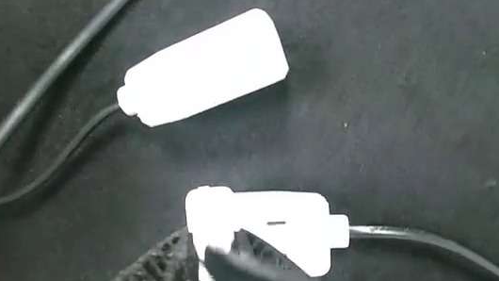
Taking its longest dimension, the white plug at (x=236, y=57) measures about 2 inches.
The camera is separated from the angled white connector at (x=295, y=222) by 5 inches.
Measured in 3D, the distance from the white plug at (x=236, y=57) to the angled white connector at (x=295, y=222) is 2 inches.
